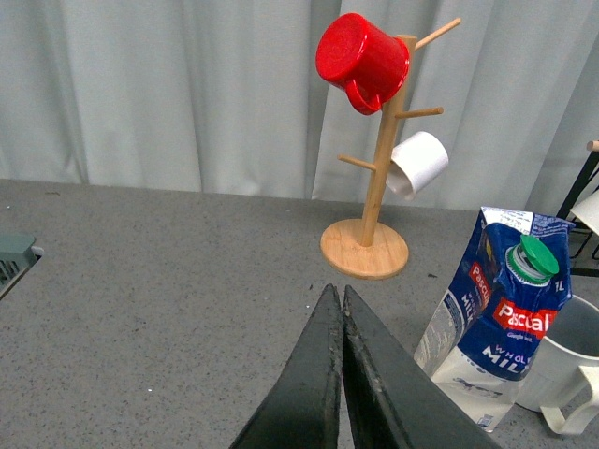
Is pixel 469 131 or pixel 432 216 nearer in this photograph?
pixel 469 131

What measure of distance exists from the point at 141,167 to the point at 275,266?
319 mm

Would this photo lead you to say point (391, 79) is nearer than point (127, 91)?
Yes

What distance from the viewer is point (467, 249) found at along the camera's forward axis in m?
0.313

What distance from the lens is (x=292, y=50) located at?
1.754ft

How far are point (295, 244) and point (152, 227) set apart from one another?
0.735 feet

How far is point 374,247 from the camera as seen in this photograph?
0.552 m

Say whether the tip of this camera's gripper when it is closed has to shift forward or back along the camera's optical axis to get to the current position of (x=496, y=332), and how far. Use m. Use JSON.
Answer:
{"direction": "forward", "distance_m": 0.158}

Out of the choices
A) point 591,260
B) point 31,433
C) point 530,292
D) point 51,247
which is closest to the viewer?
point 530,292

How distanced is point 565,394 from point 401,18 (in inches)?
19.42

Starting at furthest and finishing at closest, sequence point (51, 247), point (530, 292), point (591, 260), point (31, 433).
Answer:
point (591, 260) → point (51, 247) → point (31, 433) → point (530, 292)

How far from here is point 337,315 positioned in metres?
0.084

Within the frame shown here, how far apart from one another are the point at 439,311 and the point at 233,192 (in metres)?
0.435

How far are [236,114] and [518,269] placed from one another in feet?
1.566

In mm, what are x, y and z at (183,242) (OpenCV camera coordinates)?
(-170, 18, 552)

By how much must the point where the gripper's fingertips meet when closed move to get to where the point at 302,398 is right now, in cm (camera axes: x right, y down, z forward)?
(-1.0, 0.9, -4.0)

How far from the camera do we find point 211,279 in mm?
492

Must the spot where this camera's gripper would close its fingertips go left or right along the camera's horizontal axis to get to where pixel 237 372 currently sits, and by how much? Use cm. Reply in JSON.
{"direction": "left", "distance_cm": 7.4}

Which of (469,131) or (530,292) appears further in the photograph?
(469,131)

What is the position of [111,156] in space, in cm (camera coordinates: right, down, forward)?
(-32.5, -12.8, 64.5)

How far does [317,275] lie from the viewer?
1.683 feet

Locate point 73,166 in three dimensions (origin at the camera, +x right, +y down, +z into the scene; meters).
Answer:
(-0.406, -0.116, 0.668)

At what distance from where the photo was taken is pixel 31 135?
2.061ft

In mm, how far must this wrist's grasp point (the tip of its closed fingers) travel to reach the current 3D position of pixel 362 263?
428

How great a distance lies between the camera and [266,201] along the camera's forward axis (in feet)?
2.171

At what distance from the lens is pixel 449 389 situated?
0.323m

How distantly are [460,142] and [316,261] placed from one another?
317 mm
